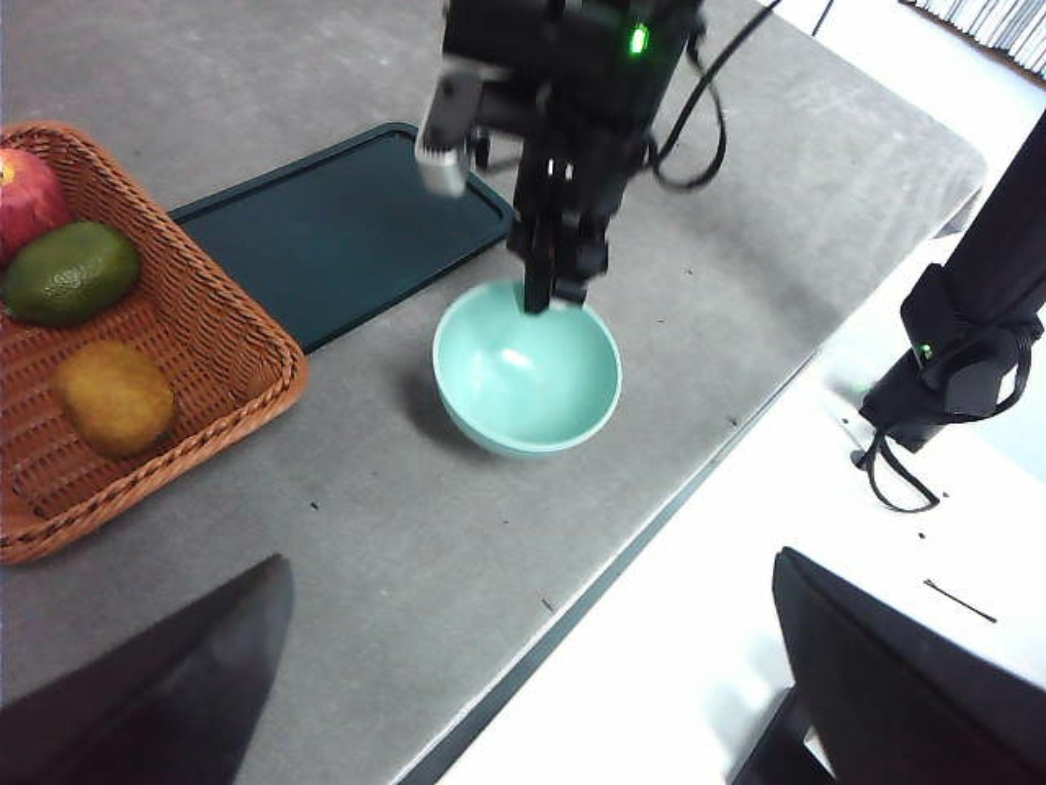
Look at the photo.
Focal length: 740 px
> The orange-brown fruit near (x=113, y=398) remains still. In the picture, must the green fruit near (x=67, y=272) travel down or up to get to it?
down
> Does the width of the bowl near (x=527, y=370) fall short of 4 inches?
Nope.
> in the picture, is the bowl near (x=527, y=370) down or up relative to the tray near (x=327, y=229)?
down
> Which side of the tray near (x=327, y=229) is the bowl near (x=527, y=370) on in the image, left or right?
right
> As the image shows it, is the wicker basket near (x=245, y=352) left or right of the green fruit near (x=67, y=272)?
right
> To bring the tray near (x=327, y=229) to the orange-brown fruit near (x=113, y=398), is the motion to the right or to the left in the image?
left
